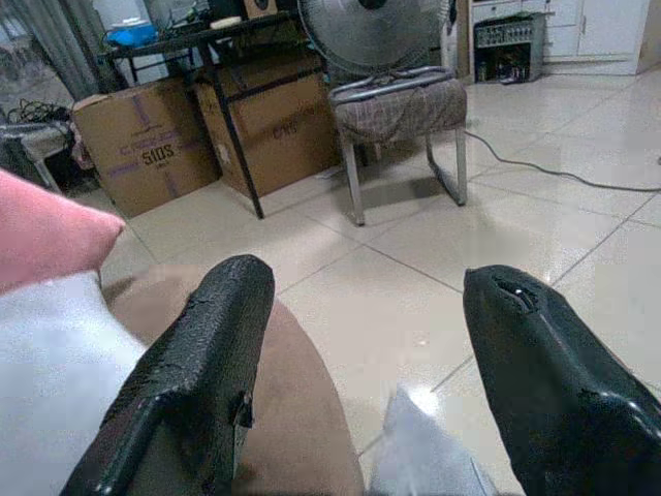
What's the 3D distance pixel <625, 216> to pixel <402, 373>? Around 83.7 centimetres.
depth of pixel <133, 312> The depth is 63.0 centimetres.
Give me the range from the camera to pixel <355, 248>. The camera is 135.3 centimetres from pixel <355, 248>.
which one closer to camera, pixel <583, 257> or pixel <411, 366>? Pixel <411, 366> is the nearer one.
